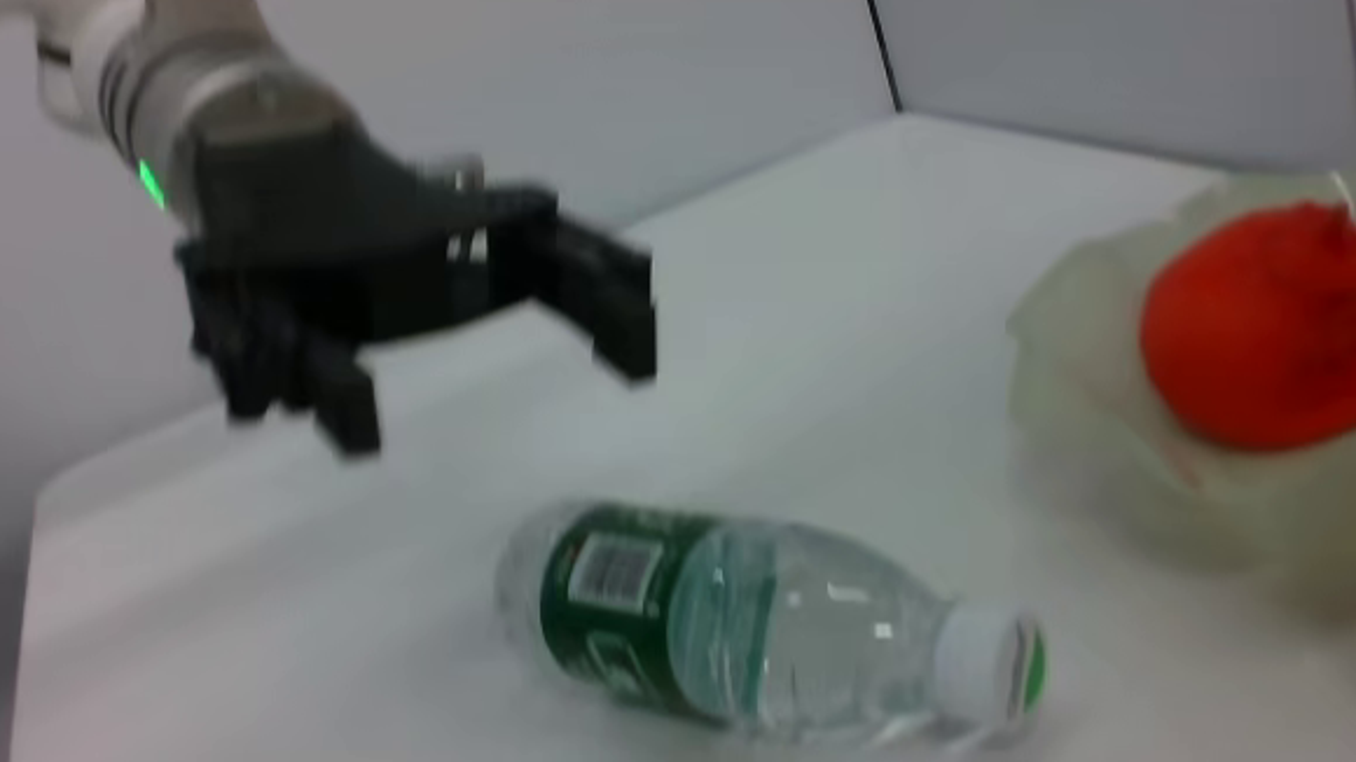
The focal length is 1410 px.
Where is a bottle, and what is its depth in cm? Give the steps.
Position in the image: (770, 629)
Endpoints: (745, 727), (798, 525)
Size in the image = √((798 − 745)² + (727 − 525)²) = 209 px
True size ≈ 5.9 cm
Distance = focal length × true size / size in the image = 1410 × 5.9 / 209 = 39.8 cm
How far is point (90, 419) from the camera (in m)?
0.855
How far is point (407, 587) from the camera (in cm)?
57.1
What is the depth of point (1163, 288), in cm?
48.7
